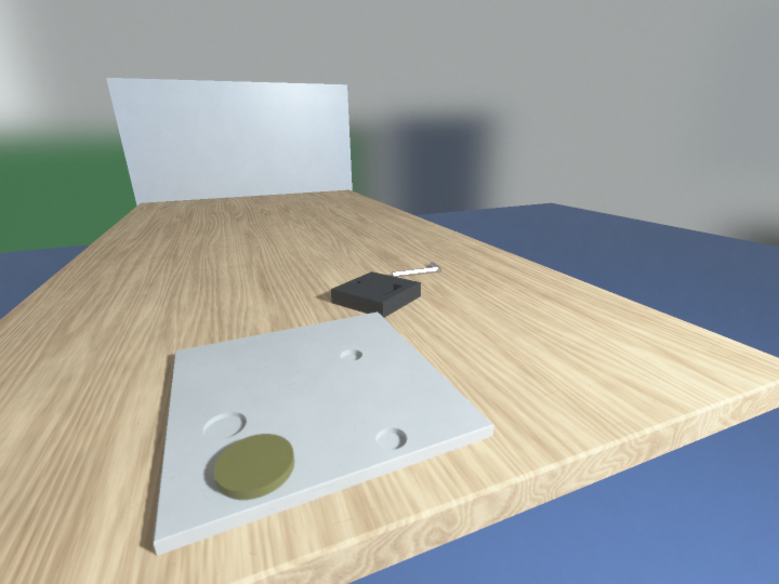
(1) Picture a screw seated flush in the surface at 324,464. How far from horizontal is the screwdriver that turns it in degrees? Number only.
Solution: 90
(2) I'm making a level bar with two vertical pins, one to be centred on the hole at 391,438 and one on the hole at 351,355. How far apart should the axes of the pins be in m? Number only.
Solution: 0.11
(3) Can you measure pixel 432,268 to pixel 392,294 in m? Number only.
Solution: 0.14
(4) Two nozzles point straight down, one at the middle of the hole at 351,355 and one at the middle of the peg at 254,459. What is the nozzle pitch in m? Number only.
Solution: 0.13
